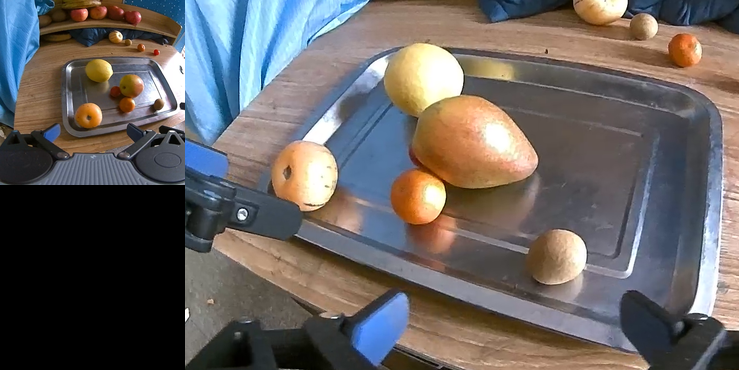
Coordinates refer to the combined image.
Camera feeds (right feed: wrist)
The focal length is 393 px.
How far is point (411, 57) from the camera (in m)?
0.25
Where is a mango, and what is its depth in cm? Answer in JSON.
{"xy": [473, 142], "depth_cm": 20.3}
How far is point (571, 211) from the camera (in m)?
0.22
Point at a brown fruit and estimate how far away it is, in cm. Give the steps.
Location: (555, 256)
Edges: (525, 257), (587, 257)
Size in pixels = 587 - 525 = 62 px
Actual size: about 3.0 cm
Depth = focal length * actual size / size in pixels = 393 * 3.0 / 62 = 19.0 cm
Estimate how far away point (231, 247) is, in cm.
22.5
